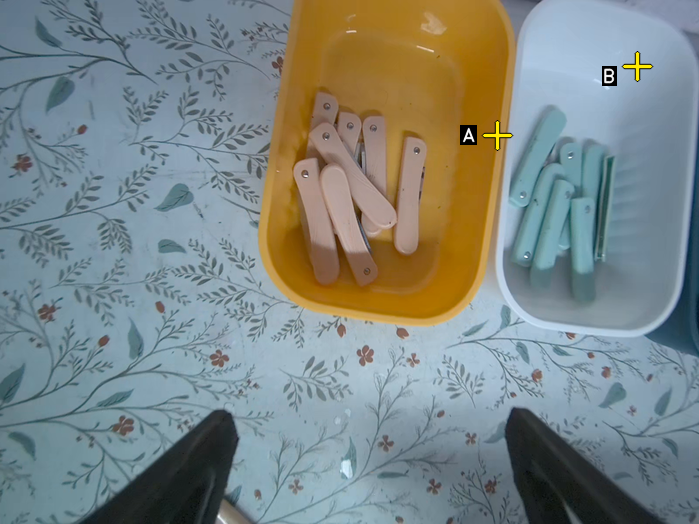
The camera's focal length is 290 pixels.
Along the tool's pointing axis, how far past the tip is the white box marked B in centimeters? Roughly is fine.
25

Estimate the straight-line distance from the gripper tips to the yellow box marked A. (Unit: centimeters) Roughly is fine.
21

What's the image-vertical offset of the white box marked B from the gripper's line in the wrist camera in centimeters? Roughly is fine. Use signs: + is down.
-11

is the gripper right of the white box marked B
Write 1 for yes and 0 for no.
0

